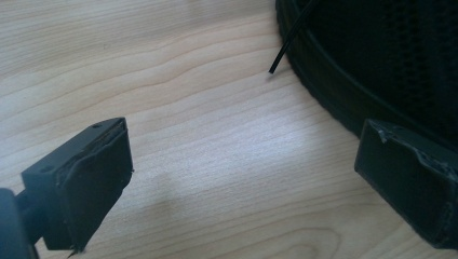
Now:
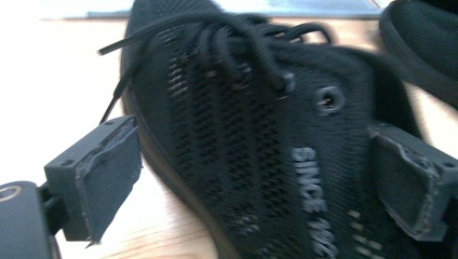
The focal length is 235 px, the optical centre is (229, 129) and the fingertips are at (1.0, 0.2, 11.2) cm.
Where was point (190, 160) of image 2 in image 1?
[427, 88]
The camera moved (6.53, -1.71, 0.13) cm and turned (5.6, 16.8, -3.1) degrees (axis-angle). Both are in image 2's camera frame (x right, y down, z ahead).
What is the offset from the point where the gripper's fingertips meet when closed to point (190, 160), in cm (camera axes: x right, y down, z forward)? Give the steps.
In image 1: (427, 88)
Lens distortion: small
Corrected for the turn = (427, 88) rotated by (-5.6, -16.8, 3.1) degrees = (330, 124)
Parallax in x = 330 - 190 = 140 px
Pixels from centre = 330 - 229 = 101 px
Depth = (focal length × move right - pixels from centre × move ahead) / parallax = (235 × 6.53 - 101 × 0.13) / 140 = (1534.55 - 13.13) / 140 = 1521.42 / 140 = 10.9 cm
Right of the camera = (x - centre x) × depth / focal length = (190 - 229) × 10.9 / 235 = -1.8 cm
Down from the camera = (y - centre y) × depth / focal length = (160 - 129) × 10.9 / 235 = 1.4 cm
From the fingertips = (right, down, depth) - fingertips = (-1.8, 1.4, 10.9) - (1.0, 0.2, 11.2) = (-2.8, 1.2, -0.3) cm
Between the fingers? maybe
